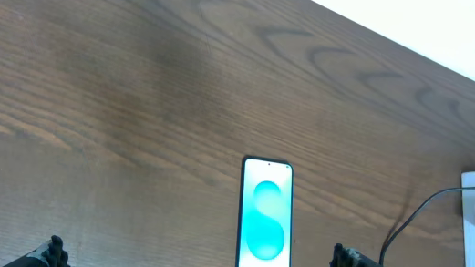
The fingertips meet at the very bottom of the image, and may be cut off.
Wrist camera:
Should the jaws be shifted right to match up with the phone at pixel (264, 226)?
yep
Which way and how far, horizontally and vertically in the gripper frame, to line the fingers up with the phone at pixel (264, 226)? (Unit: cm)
right 8.3; down 17.4
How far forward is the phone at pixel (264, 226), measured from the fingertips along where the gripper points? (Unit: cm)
23.6
